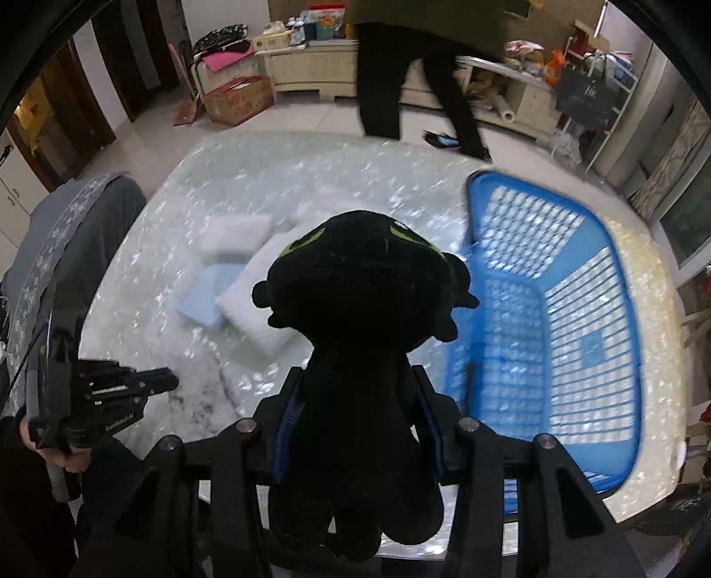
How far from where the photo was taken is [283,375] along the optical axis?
0.856 ft

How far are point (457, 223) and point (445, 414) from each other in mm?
312

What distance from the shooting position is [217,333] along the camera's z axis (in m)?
0.278

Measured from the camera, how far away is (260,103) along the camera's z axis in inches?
48.91

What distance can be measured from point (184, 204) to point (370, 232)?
429 mm

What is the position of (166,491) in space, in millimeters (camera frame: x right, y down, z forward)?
(-50, 49, 44)

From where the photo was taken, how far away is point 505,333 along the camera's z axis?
274mm

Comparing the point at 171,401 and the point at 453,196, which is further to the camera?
the point at 453,196

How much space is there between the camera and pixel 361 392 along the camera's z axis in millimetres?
89

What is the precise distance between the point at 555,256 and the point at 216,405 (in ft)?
1.334

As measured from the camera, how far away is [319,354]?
10.3 centimetres

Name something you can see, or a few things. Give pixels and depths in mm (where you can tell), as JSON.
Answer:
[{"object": "blue basket", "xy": [577, 337]}, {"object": "black plush toy", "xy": [368, 337], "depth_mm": 96}]

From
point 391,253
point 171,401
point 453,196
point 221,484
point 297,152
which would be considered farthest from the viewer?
point 297,152

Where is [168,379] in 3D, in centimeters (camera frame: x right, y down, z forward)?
(-20.5, 8.3, 23.4)

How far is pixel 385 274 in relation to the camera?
0.088 meters

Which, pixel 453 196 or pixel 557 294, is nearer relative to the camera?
pixel 557 294

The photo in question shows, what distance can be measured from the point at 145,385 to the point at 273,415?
0.726ft

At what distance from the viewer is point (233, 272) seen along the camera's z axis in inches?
12.24
